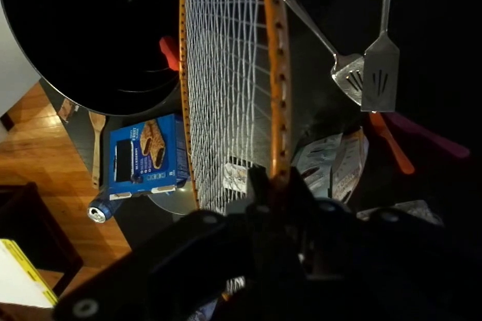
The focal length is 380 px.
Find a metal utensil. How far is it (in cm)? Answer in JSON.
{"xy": [382, 53], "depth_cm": 64.5}
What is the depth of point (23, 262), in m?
2.489
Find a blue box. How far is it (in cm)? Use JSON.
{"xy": [148, 168], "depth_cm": 84.9}
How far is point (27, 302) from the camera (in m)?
2.807
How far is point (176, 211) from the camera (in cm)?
97.7
